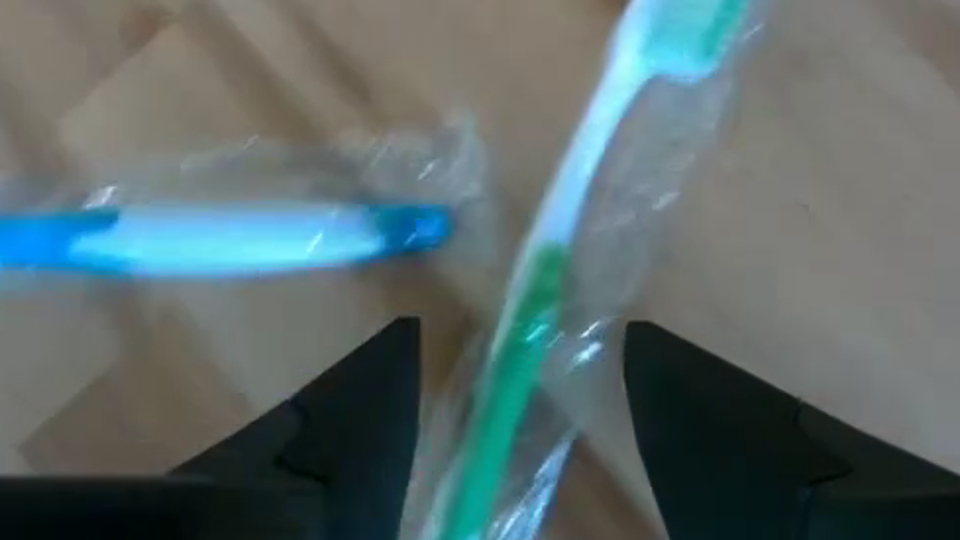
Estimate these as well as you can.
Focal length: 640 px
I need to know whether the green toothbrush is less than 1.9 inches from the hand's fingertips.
No
